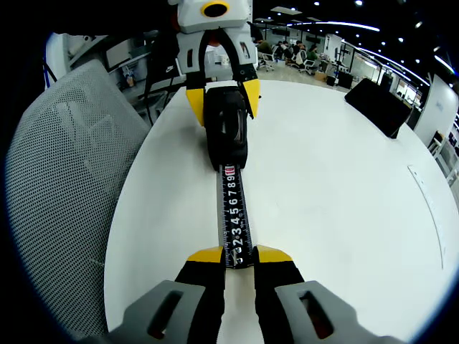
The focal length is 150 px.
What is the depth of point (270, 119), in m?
0.263
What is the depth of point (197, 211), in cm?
14.9
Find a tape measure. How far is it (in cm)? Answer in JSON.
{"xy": [238, 247], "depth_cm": 11.1}
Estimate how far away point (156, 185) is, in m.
0.171
